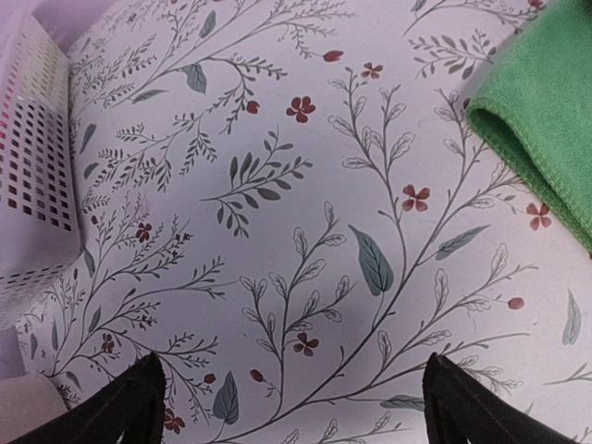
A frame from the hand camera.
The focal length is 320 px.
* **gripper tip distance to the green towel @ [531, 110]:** 14.8 cm
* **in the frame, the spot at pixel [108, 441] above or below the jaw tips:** below
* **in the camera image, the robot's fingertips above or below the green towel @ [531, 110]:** below
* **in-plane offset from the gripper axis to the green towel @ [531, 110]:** right by 10.8 cm / up by 8.4 cm
